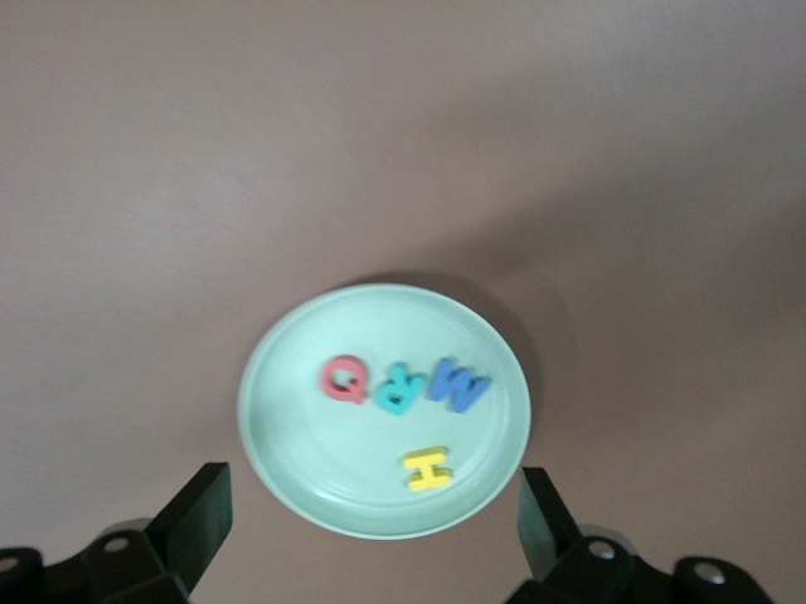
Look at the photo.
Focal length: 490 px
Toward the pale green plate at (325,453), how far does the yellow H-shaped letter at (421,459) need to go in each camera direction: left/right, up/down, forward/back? left by 7.3 cm / up by 0.3 cm / forward by 0.6 cm
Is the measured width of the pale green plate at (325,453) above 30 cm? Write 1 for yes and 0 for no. 0
